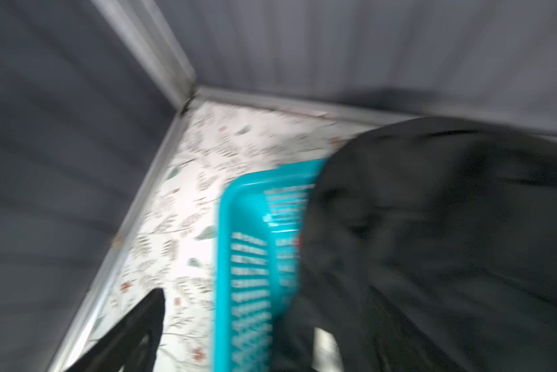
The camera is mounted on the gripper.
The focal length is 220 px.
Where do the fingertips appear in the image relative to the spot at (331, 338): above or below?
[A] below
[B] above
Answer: [B]
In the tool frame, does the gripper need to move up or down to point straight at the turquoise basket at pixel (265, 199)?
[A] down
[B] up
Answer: [A]
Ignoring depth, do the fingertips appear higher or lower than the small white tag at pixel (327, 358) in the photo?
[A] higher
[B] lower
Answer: [A]
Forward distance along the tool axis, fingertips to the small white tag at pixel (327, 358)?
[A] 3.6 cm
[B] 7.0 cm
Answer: [B]
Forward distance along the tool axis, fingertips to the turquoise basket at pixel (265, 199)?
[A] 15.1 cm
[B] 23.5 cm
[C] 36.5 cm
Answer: [A]
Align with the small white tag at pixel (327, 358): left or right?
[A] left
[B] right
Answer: [B]
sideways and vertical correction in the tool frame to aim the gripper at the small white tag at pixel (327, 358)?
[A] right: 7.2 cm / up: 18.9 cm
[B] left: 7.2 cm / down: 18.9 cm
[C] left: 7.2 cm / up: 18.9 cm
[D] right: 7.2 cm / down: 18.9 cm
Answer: [D]
